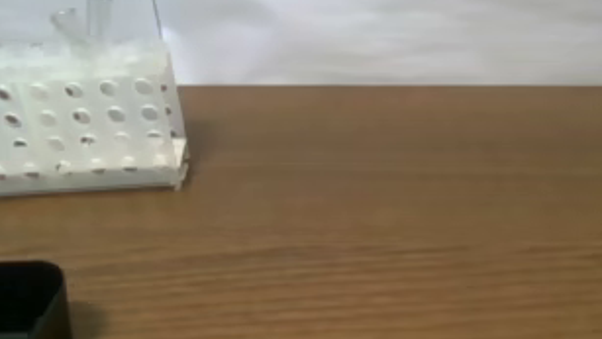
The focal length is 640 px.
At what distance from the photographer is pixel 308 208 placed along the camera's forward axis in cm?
45.2

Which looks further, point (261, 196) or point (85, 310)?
point (261, 196)

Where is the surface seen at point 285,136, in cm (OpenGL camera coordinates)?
(-1.1, 2.7, -55.0)

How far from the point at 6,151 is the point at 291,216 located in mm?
204

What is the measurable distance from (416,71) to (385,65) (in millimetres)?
31

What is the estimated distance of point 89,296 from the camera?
390 mm

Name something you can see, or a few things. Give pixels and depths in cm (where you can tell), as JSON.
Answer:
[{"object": "rack", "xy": [34, 122], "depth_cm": 47.3}, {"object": "tube", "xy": [99, 22]}]

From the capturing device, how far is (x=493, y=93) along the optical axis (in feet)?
1.97

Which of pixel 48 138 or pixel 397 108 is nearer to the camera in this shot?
pixel 48 138

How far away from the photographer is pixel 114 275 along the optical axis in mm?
406

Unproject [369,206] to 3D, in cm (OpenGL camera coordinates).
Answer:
(4.9, -2.6, -44.8)

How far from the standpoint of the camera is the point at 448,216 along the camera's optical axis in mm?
431

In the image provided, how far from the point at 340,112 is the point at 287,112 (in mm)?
48

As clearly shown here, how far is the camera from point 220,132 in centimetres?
56.5

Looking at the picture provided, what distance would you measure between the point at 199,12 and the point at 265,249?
293 mm

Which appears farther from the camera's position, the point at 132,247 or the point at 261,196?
the point at 261,196

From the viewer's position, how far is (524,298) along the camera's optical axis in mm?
354

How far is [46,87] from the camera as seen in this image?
0.46 metres
